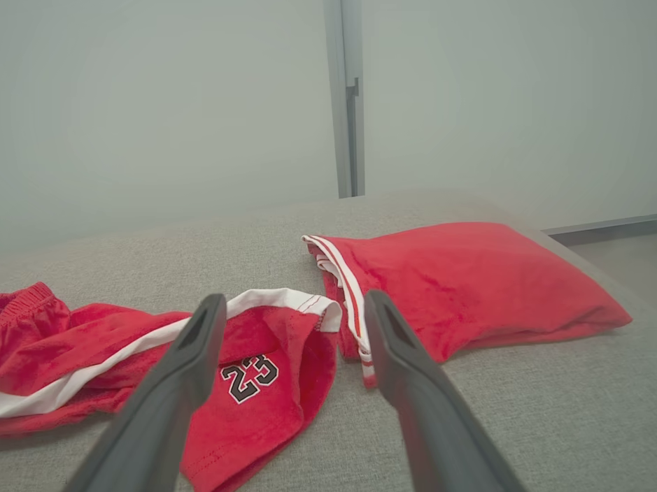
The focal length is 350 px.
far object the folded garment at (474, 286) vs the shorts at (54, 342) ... The folded garment
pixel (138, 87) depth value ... 69.0 centimeters
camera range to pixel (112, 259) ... 40.2 centimeters
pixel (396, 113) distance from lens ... 80.4 centimeters
